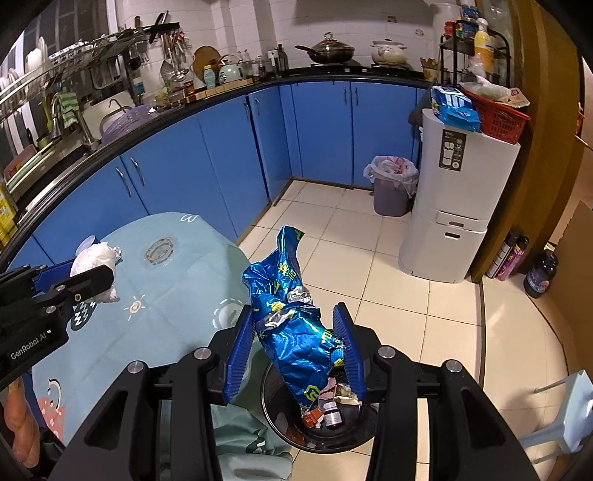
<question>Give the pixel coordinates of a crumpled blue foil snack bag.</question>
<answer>[290, 307]</answer>
